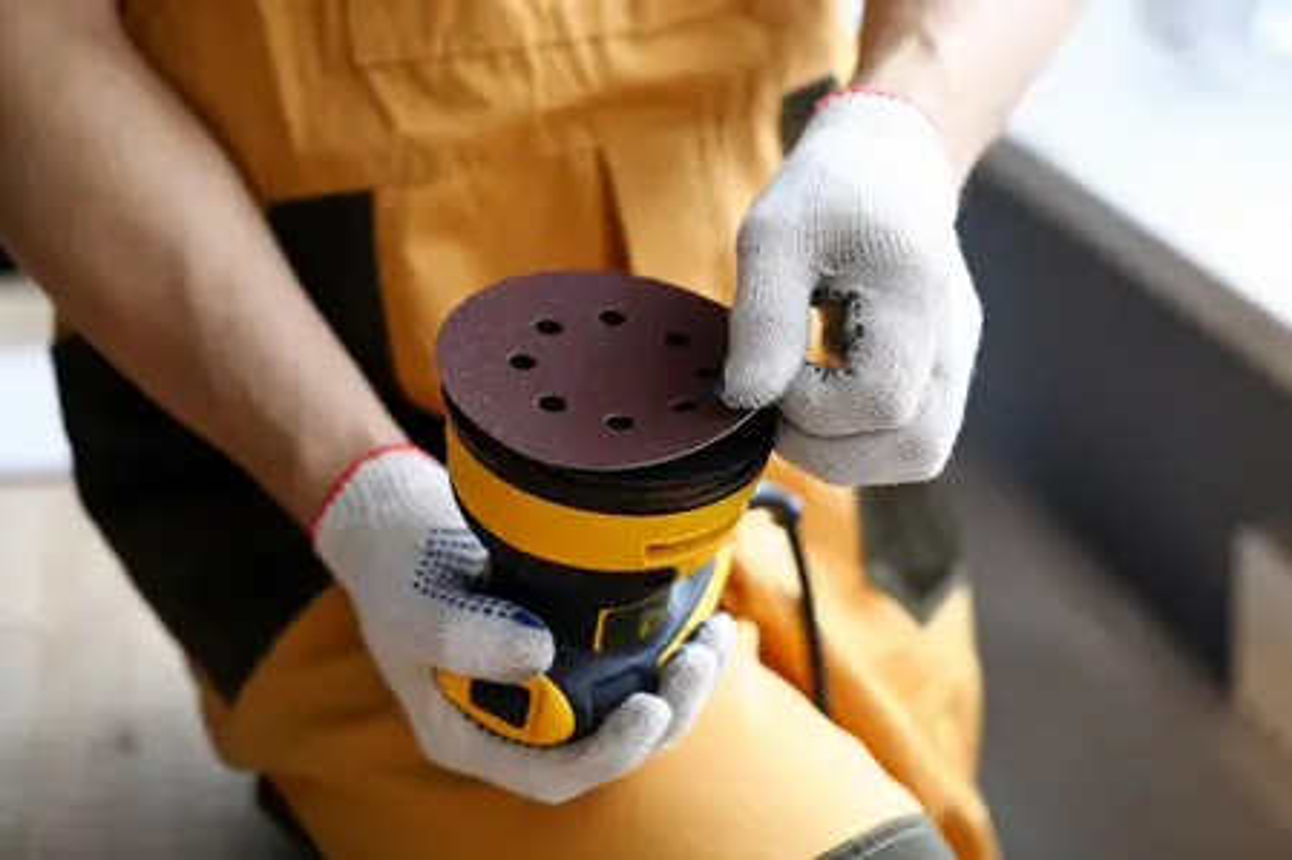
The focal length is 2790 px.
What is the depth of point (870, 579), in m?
1.355
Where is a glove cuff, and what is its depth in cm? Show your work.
Location: (355, 478)
Edge pixels: (312, 522), (412, 444)
Size in the image = √((412 - 312)² + (522 - 444)²) = 127 px
Real size ≈ 5.4 cm
Depth = focal length · real size / size in the image = 2790 · 5.4 / 127 = 118.6 cm
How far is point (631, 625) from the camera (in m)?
1.106
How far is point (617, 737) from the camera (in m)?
1.120
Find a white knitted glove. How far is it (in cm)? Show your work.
Location: (479, 634)
Edge pixels: (326, 507), (640, 763)
Size in the image = √((640 - 326)² + (763 - 507)²) = 405 px
Real size ≈ 16.5 cm
Depth = focal length · real size / size in the image = 2790 · 16.5 / 405 = 113.7 cm
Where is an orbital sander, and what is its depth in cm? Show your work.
Location: (599, 478)
Edge pixels: (588, 732), (599, 277)
Size in the image = √((599 - 588)² + (732 - 277)²) = 455 px
Real size ≈ 16.9 cm
Depth = focal length · real size / size in the image = 2790 · 16.9 / 455 = 103.6 cm
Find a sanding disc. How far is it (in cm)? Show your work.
Location: (591, 369)
Edge pixels: (438, 352), (752, 412)
Size in the image = √((752 - 438)² + (412 - 352)²) = 320 px
Real size ≈ 11.8 cm
Depth = focal length · real size / size in the image = 2790 · 11.8 / 320 = 102.9 cm
